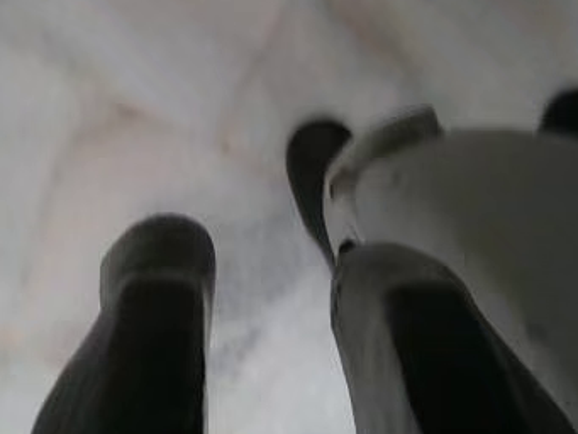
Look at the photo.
estimated depth of the spot at pixel <304, 60>	61.2 cm.
distance from camera to the spot at pixel <277, 121>	62.1 cm.
depth at the spot at pixel <68, 211>	62.3 cm.
the spot at pixel <538, 78>–the spot at pixel <417, 60> distance	10.8 cm.
depth of the spot at pixel <512, 80>	63.1 cm.
the spot at pixel <538, 78> distance from viewpoint	63.2 cm.
the spot at pixel <417, 60> camera range	62.0 cm.
